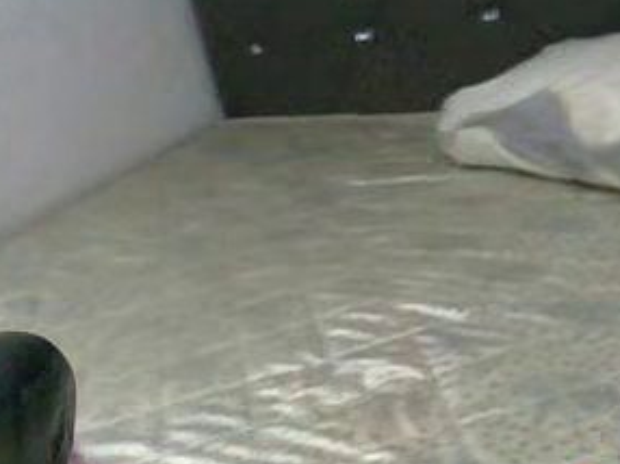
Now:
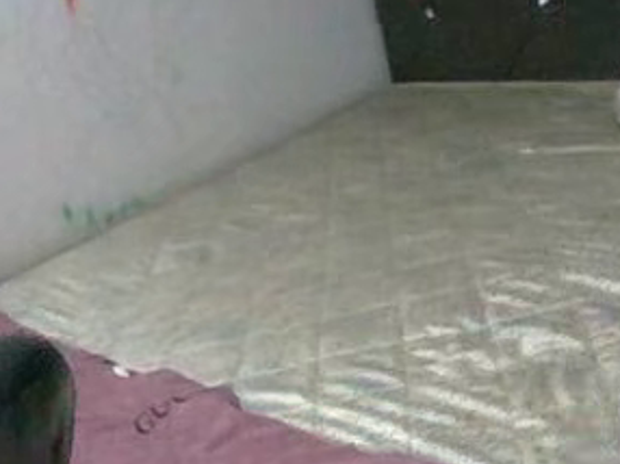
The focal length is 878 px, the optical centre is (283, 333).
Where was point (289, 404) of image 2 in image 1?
[132, 456]
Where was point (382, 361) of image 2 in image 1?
[226, 403]
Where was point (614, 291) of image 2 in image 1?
[448, 318]
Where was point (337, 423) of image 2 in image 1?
out of view
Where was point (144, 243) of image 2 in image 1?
out of view
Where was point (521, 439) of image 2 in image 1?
out of view
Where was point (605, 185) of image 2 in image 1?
[433, 214]
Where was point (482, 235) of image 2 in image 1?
[319, 268]
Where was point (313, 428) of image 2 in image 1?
out of view
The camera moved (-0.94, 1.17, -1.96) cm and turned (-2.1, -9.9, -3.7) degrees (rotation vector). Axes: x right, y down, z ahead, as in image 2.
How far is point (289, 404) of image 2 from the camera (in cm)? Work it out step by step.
Same point in image 1: (132, 456)
Lens distortion: small
With the camera's turn undone = (132, 456) rotated by (2.1, 9.9, 3.7) degrees = (279, 417)
Disparity in y = 417 - 404 = 13 px
Pixels from centre = 417 - 333 = 84 px
Depth = (focal length * move down - pixels from centre * move ahead) / disparity = (878 * 1.17 - 84 * (-1.96)) / 13 = (1027.26 - (-164.64)) / 13 = 1191.9 / 13 = 91.7 cm
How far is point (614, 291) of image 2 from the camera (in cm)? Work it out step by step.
Same point in image 1: (448, 318)
Lens distortion: small
With the camera's turn undone = (448, 318) rotated by (2.1, 9.9, 3.7) degrees = (614, 300)
Disparity in y = 300 - 291 = 9 px, too small to triangulate
Depth by eye: about 94.0 cm
